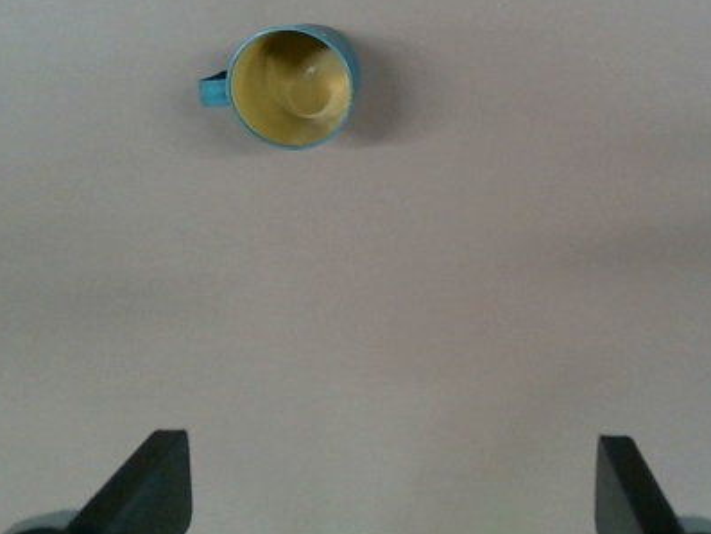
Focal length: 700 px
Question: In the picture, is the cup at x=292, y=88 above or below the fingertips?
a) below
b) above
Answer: b

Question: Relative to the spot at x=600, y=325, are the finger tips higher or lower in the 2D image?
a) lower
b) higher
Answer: a

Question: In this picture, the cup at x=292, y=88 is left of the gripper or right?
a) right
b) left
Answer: b

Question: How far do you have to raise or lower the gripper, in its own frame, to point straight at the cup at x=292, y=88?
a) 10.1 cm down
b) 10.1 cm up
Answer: b

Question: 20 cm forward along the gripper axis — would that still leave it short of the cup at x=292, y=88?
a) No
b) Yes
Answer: b

